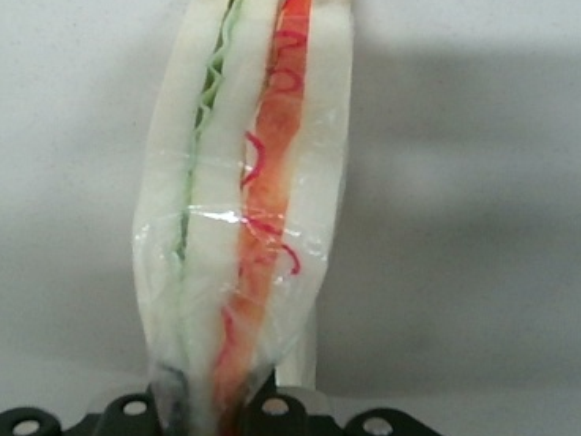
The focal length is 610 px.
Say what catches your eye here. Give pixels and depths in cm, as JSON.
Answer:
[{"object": "sandwich", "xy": [247, 201], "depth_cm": 14.0}, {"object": "cream tray", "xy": [548, 90], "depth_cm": 19.2}]

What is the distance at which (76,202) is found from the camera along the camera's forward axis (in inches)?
8.43

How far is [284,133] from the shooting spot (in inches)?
5.85

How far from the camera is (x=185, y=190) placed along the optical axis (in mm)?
143

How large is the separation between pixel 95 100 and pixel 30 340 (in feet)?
0.335

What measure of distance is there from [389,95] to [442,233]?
0.052 meters

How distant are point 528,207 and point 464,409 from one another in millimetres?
85

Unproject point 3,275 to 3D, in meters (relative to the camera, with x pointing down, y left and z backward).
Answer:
(0.021, 0.107, -0.228)

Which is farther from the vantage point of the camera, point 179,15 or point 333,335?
point 333,335

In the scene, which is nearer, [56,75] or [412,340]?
[56,75]

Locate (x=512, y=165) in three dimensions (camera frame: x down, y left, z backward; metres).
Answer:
(-0.018, -0.073, -0.202)

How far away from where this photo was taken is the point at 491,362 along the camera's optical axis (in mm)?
234

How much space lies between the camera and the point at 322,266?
13.9cm

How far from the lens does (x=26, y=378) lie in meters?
0.247

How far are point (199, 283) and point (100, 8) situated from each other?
0.340 feet

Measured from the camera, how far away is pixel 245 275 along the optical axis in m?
0.134

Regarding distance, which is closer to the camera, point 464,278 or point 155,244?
point 155,244

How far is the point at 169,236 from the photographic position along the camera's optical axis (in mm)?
138
